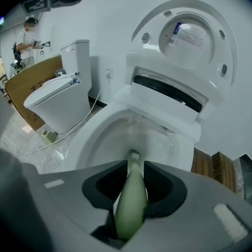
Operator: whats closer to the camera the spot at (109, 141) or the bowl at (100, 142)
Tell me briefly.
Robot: That would be the bowl at (100, 142).
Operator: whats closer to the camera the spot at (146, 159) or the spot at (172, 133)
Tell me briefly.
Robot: That would be the spot at (172, 133).
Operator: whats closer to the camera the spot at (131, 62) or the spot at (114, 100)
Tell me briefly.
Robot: That would be the spot at (131, 62).
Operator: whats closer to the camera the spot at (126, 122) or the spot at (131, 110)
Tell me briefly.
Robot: That would be the spot at (131, 110).
